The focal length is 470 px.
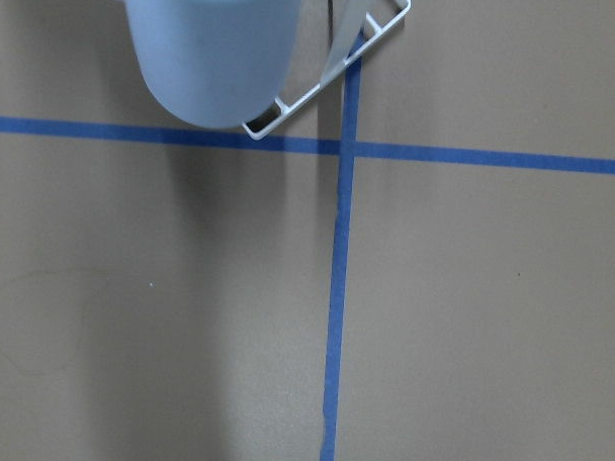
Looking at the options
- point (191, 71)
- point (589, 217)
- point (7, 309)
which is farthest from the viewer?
point (589, 217)

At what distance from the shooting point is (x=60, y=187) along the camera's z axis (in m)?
0.302

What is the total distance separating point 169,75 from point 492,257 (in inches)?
9.51

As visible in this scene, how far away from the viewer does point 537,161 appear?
0.322 metres

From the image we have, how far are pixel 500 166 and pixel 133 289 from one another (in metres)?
0.262

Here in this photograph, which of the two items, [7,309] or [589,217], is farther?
[589,217]

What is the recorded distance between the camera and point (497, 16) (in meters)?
0.314

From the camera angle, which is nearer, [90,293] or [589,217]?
[90,293]

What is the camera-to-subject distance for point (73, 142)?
0.301 m

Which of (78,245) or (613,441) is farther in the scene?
(613,441)

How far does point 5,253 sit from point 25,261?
14 mm

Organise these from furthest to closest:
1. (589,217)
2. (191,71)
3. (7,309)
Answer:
(589,217)
(7,309)
(191,71)

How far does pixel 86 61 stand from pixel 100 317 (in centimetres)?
16.8

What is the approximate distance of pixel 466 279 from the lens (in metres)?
0.324

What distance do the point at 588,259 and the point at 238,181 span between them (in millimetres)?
250

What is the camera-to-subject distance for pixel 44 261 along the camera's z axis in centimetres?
30.4

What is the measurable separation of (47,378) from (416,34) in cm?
33.6

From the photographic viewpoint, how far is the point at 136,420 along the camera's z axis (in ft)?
1.031

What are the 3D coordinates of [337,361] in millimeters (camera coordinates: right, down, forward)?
(21, 90, 322)

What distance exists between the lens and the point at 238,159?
1.012 feet

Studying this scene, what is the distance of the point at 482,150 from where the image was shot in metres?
0.319

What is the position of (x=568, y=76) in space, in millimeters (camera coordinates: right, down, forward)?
(178, -105, 320)

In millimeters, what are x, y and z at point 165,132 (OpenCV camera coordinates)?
(-93, -64, 304)
